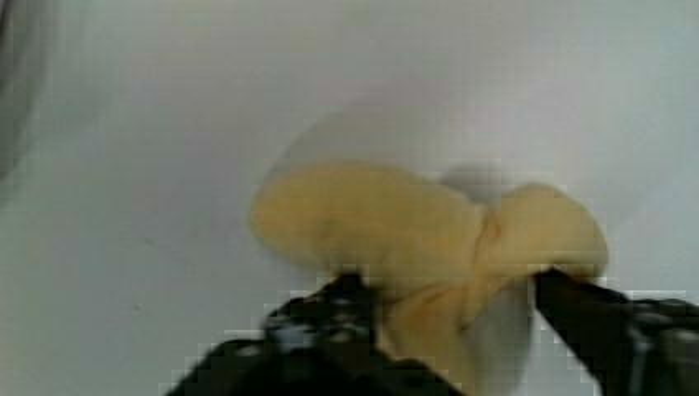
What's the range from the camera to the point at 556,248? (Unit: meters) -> 0.151 meters
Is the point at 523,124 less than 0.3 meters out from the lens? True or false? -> true
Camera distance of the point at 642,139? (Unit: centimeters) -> 16.4 centimeters
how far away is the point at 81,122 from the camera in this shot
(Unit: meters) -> 0.164 meters
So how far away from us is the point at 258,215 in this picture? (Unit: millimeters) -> 160 millimeters
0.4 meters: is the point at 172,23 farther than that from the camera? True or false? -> false
